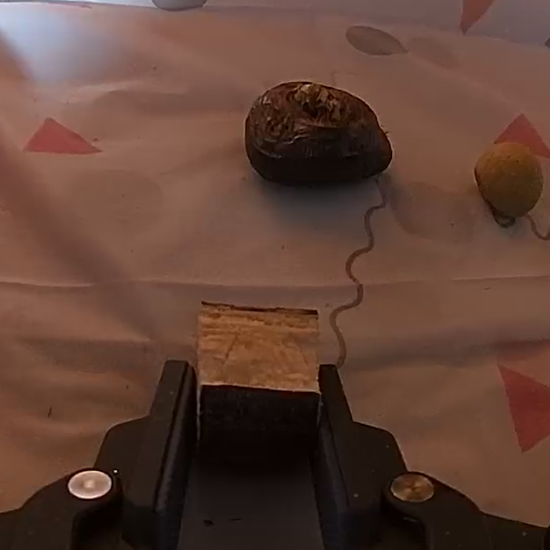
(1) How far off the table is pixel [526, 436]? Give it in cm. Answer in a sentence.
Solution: It's 0.0 cm up.
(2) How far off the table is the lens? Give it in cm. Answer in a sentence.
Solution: It's 11.7 cm up.
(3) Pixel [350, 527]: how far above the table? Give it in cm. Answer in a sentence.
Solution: Its height is 3.9 cm.
